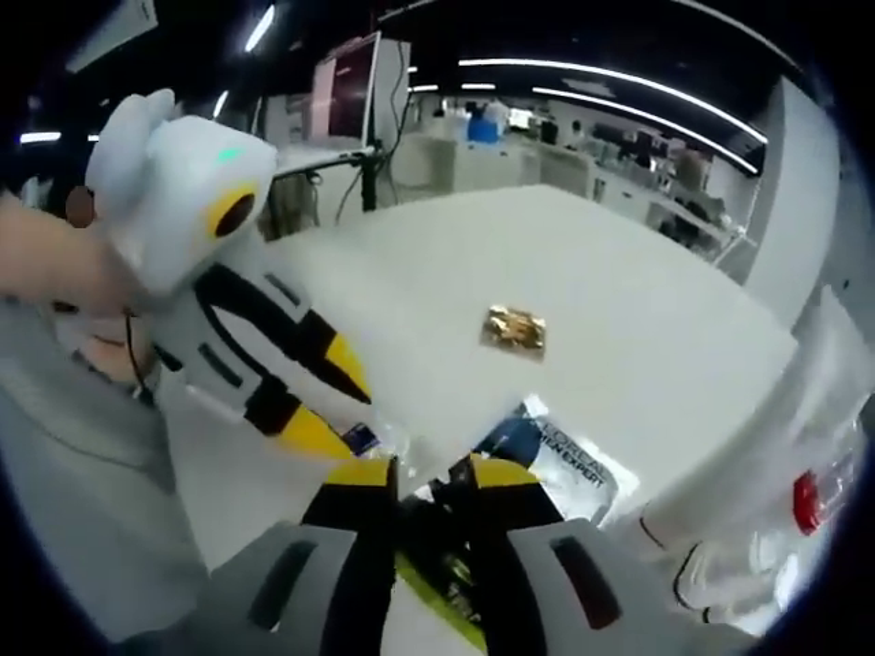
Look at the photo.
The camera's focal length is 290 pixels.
Query: Test: the gold foil packet width greater than 3.6 inches?
Result: no
